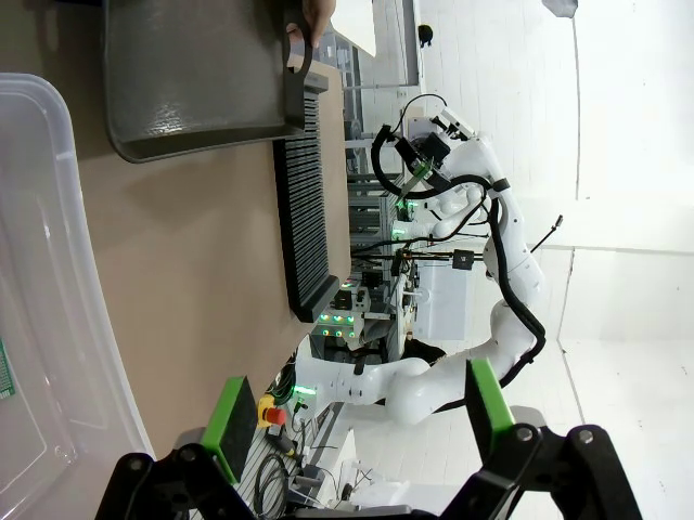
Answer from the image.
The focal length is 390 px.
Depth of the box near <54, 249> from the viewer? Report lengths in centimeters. The distance between the lens and the box near <54, 249> is 20.8 centimeters.
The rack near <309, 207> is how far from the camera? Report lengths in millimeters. In this image, the depth of the rack near <309, 207> is roughly 782 millimeters.
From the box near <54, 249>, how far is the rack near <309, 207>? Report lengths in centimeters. The box near <54, 249> and the rack near <309, 207> are 59.5 centimeters apart.
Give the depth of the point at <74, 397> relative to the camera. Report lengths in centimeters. From the lens, the point at <74, 397> is about 25.4 centimeters away.
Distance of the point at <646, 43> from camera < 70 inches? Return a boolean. false
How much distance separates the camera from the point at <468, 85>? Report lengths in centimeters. The distance from the camera to the point at <468, 85> is 389.2 centimeters.
